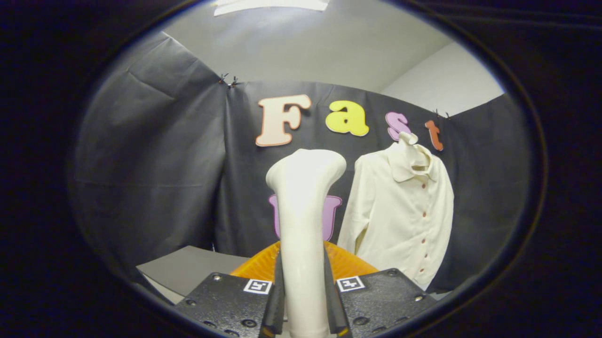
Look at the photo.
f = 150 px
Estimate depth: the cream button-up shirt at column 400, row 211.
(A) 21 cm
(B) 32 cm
(B)
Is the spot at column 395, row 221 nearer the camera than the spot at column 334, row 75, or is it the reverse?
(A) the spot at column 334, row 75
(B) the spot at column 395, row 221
(B)
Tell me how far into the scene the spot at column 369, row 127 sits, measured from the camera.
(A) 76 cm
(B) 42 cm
(A)
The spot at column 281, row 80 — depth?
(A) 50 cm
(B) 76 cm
(B)
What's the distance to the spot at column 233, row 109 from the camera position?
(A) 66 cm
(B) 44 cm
(A)
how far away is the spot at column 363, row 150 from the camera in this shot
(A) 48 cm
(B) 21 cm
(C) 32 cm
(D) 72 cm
(D)
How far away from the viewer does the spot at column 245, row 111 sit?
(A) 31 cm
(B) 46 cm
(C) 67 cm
(C)
